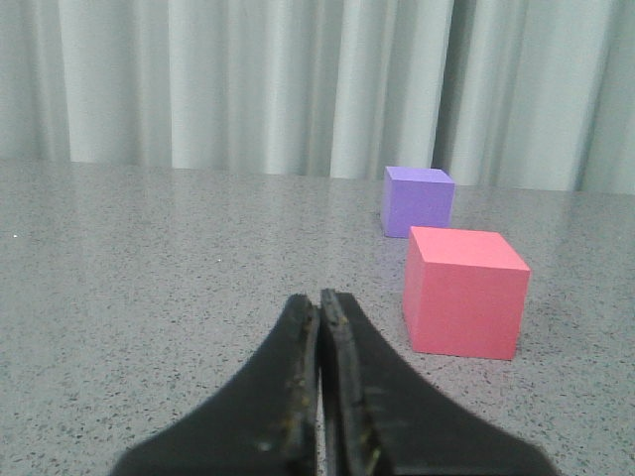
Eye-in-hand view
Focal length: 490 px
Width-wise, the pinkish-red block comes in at 7.6 cm.
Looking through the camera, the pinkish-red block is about 28.5 cm away.
